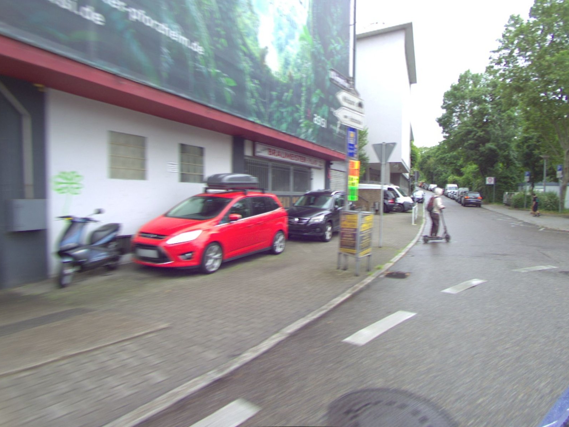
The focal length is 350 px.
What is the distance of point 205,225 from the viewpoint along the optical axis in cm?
716

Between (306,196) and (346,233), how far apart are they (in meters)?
6.01

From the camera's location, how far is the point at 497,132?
131ft

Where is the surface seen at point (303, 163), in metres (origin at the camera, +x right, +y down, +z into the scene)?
(0.85, -2.16, 15.66)

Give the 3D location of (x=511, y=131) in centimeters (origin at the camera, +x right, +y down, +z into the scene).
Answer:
(2589, -901, 3915)

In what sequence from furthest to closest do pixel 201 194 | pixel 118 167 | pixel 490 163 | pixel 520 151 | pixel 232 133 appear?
pixel 490 163
pixel 520 151
pixel 232 133
pixel 201 194
pixel 118 167

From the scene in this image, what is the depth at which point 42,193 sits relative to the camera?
636cm

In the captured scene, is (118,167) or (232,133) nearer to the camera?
(118,167)

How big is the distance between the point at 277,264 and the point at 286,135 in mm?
5484

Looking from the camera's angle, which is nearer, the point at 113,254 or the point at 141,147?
the point at 113,254

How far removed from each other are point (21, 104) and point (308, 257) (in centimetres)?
653

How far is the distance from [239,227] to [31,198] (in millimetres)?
3763

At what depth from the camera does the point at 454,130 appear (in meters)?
44.1

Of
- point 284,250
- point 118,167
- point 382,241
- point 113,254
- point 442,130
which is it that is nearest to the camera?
point 113,254

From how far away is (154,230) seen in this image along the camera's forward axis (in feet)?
23.1

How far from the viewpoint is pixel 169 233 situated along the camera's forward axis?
22.4 feet

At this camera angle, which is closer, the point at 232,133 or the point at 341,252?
the point at 341,252

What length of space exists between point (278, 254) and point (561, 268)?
6.75 m

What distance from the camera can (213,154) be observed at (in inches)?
413

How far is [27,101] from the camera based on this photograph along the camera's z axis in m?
6.10

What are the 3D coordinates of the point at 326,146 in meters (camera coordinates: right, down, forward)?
(1.87, -2.86, 15.49)

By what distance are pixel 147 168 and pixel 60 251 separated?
295cm

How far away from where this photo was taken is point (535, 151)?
105 feet
